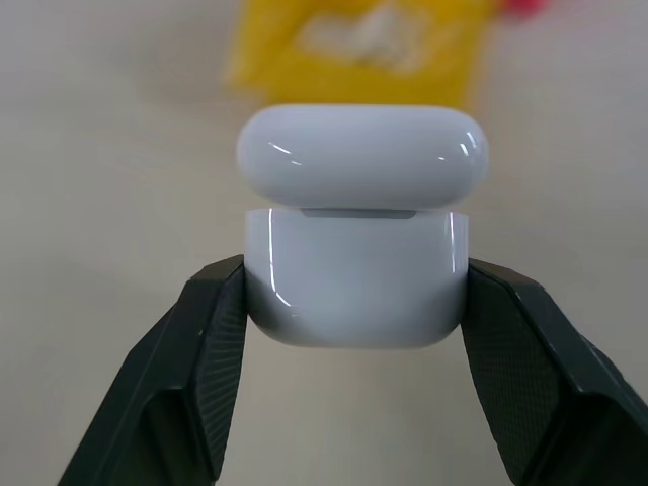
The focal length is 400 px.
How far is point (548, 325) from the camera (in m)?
0.07
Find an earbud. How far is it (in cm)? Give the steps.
Location: (358, 265)
Opposite edges: (362, 105), (362, 346)
Size in the image = 346 - 105 = 241 px
Real size ≈ 4.9 cm
Depth = focal length * real size / size in the image = 400 * 4.9 / 241 = 8.1 cm
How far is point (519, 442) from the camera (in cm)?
6.6
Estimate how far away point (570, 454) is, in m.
0.06
